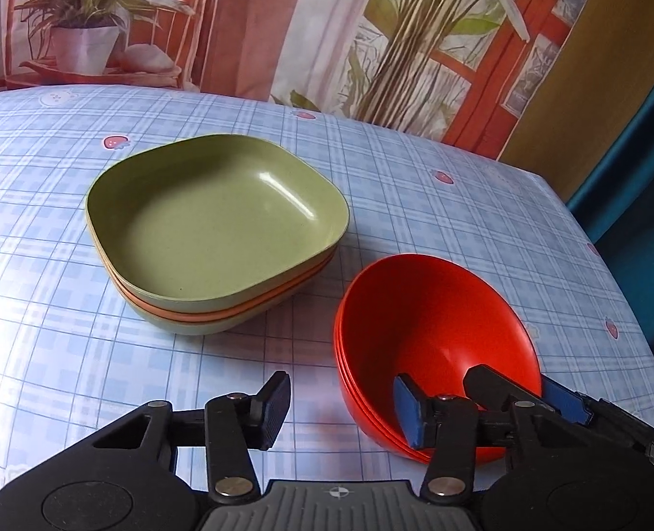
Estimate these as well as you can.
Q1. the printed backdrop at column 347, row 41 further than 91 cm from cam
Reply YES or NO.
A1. NO.

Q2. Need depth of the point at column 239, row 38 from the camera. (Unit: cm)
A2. 45.5 cm.

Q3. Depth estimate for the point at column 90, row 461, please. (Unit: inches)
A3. 2.2 in.

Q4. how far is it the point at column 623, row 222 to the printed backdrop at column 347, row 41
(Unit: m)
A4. 0.547 m.

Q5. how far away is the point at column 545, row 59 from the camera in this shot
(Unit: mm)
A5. 433 mm.

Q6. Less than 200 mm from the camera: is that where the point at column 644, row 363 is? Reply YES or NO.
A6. NO.

